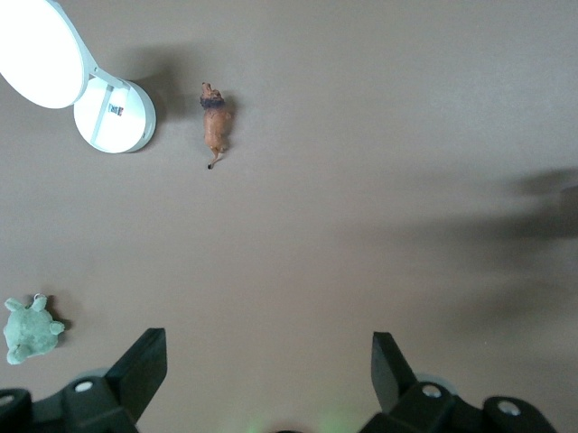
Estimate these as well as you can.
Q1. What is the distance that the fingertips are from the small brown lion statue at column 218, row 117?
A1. Estimated at 42.7 cm.

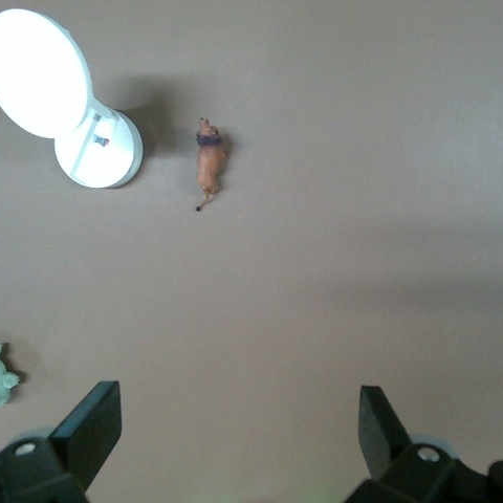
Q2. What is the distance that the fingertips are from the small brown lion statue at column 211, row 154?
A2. Estimated at 43.9 cm.

